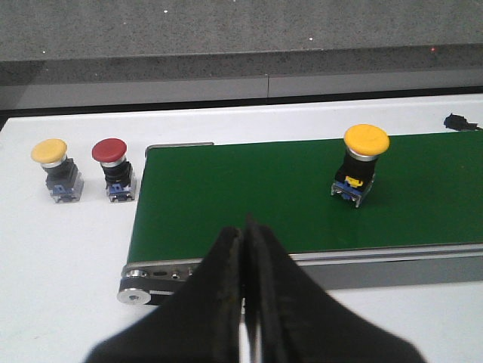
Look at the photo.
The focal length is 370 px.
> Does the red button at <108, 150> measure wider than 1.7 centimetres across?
yes
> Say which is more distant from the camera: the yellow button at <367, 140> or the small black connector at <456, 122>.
the small black connector
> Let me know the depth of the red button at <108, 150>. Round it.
about 42 centimetres
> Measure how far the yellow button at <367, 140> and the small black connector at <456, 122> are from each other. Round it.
about 31 centimetres
